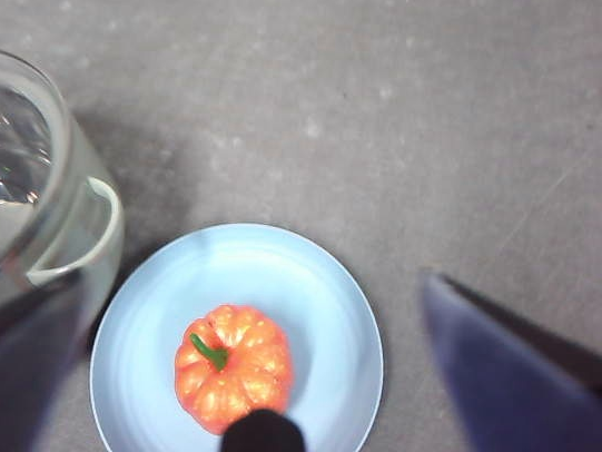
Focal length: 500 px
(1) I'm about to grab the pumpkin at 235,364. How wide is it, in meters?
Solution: Something like 0.075 meters.
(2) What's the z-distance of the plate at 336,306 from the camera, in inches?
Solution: Somewhere near 14.8 inches.
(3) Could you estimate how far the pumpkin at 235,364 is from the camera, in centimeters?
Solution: It's roughly 30.8 centimeters from the lens.
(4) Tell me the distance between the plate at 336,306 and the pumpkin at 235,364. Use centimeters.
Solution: I'd say 10.2 centimeters.
